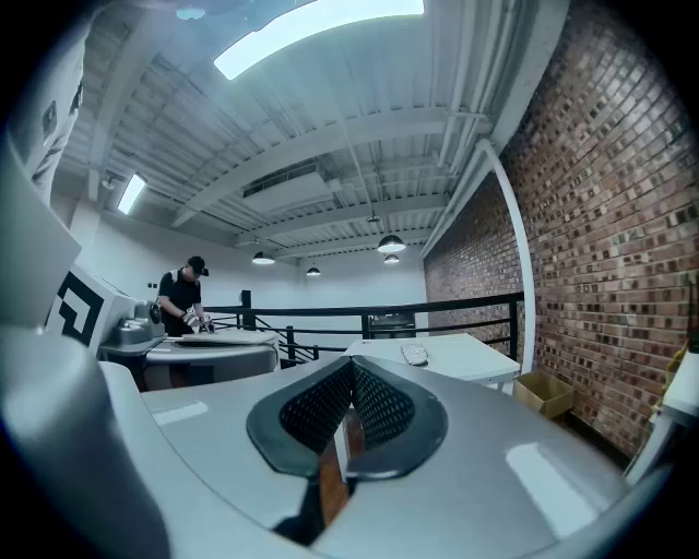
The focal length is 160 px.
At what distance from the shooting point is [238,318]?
9.820 feet

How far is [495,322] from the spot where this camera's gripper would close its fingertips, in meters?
1.746

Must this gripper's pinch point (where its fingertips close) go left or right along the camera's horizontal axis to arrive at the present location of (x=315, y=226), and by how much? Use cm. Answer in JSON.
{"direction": "left", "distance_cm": 86.6}

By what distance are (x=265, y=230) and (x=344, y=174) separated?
279.1 centimetres

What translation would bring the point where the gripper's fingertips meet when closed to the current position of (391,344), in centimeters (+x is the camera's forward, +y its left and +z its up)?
(92.1, -26.6, -41.1)

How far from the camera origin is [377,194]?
122.44 inches

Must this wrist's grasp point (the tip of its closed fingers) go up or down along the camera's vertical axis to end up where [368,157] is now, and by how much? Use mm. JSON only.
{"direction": "up", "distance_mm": 1746}

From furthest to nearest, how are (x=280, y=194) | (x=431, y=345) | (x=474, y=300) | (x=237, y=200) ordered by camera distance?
(x=237, y=200)
(x=280, y=194)
(x=474, y=300)
(x=431, y=345)

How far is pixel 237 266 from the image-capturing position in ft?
13.876

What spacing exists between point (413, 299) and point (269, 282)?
205.54 inches

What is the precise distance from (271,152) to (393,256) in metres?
4.572

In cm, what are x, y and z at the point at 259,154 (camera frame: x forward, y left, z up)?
(174.7, 126.0, 162.9)

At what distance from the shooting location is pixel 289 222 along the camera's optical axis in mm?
3797

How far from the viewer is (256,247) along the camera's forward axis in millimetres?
4958

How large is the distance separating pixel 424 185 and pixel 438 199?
48.8cm

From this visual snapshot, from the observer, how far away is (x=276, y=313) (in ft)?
5.740

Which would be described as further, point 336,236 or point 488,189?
point 336,236

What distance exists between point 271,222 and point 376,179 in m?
2.828

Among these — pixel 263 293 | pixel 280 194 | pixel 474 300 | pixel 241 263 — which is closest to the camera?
pixel 474 300

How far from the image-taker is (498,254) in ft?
5.194

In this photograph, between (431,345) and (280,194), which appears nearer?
(431,345)

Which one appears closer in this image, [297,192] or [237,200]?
[297,192]

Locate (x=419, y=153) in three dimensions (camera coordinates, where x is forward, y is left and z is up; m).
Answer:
(1.938, -0.963, 1.741)

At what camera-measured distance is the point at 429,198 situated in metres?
3.031

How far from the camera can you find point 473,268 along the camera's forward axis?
2.295 meters

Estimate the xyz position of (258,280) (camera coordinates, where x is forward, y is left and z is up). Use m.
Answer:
(4.926, 3.078, -0.170)

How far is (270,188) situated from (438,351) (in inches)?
107.39
